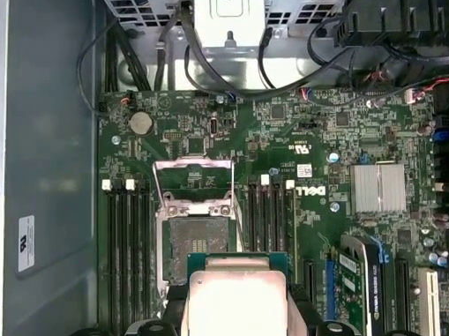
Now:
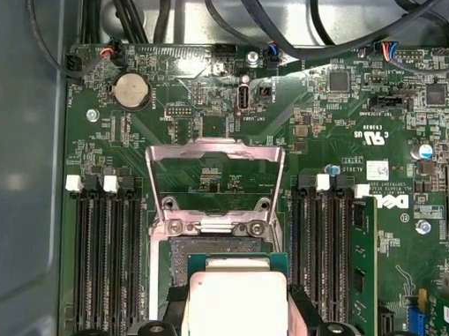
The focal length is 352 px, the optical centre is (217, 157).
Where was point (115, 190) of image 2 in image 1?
[133, 189]
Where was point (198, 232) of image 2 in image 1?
[187, 214]
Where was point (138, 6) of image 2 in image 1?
[142, 63]
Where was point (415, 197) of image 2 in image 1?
[330, 187]
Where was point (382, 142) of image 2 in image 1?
[307, 152]
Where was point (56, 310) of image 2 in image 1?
[97, 267]
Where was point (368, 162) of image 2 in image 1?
[298, 165]
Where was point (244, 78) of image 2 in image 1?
[214, 114]
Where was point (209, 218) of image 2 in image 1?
[194, 204]
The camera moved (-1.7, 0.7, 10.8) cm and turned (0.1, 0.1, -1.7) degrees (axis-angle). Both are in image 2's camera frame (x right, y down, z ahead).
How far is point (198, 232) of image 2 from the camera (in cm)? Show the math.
Match in image 1: (187, 214)
Lens distortion: small
Without the rotation = (187, 214) rotated by (-0.1, -0.1, 1.7) degrees = (185, 214)
Disparity in y = 214 - 232 = -18 px
Pixels from centre = 214 - 157 = 57 px
Depth = (focal length × move down - pixels from centre × move ahead) / disparity = (352 × 0.7 - 57 × 10.8) / (-18) = (246.4 - 615.6) / (-18) = -369.2 / (-18) = 20.5 cm
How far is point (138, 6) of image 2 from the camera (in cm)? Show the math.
Match in image 1: (142, 63)
Lens distortion: small
Without the rotation = (142, 63) rotated by (-0.1, -0.1, 1.7) degrees = (144, 61)
Disparity in y = 61 - 6 = 55 px
Pixels from centre = 61 - 157 = -96 px
Depth = (focal length × move down - pixels from centre × move ahead) / disparity = (352 × 0.7 - (-96) × 10.8) / 55 = (246.4 - (-1036.8)) / 55 = 1283.2 / 55 = 23.3 cm
